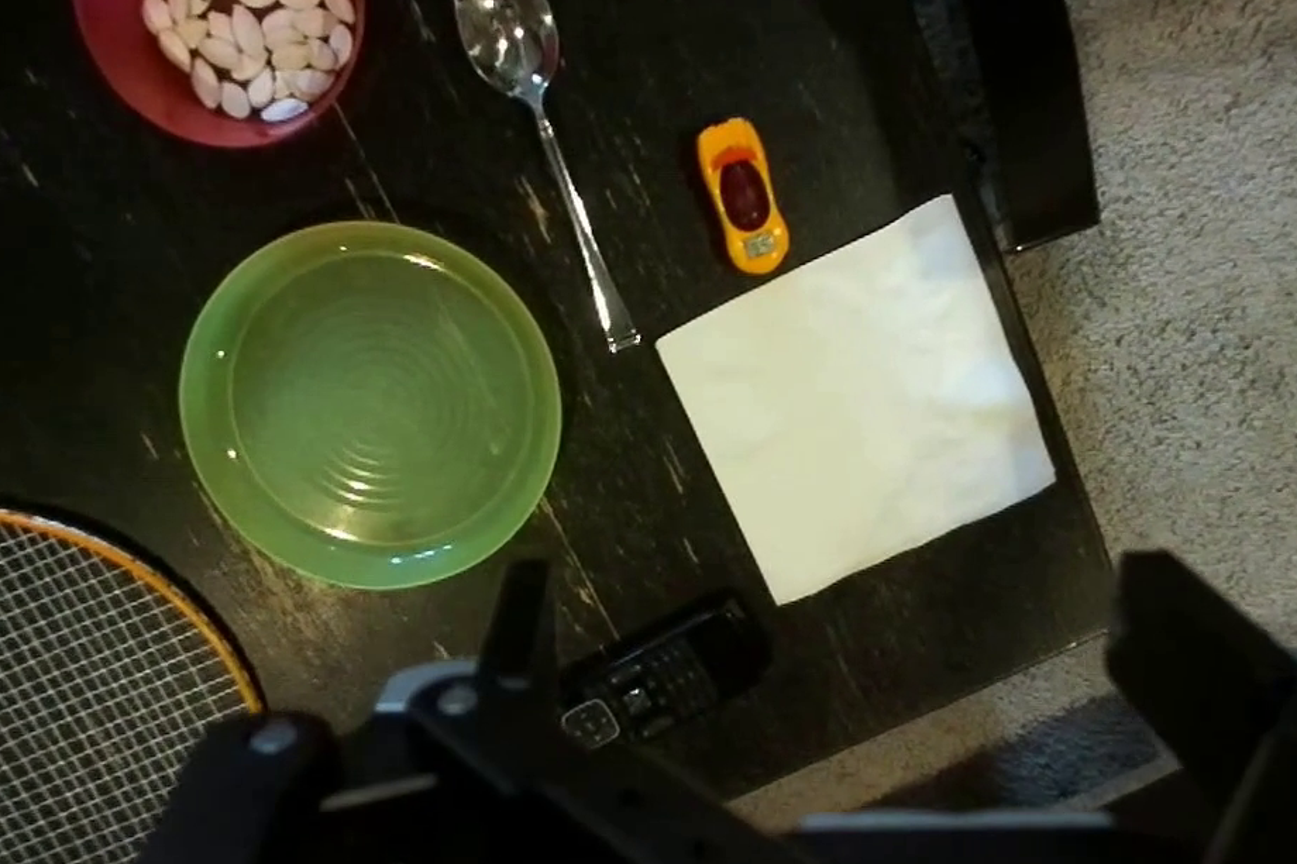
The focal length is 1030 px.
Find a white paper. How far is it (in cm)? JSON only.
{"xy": [856, 399], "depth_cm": 53.8}
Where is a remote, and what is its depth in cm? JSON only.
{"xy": [670, 673], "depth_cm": 56.6}
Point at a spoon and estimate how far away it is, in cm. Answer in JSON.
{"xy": [575, 217], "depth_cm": 50.6}
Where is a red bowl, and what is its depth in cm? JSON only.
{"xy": [128, 78], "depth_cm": 47.8}
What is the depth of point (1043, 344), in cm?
94.7
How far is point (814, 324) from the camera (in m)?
0.526
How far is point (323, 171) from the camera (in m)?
0.499
